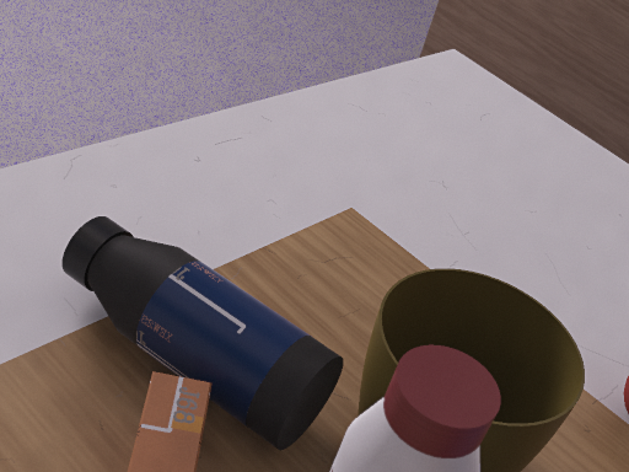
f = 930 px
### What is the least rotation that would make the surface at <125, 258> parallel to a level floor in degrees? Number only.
32

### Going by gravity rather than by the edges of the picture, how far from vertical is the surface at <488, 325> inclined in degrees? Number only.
6

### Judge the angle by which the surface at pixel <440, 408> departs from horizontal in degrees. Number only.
0

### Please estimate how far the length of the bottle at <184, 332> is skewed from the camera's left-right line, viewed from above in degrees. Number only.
35

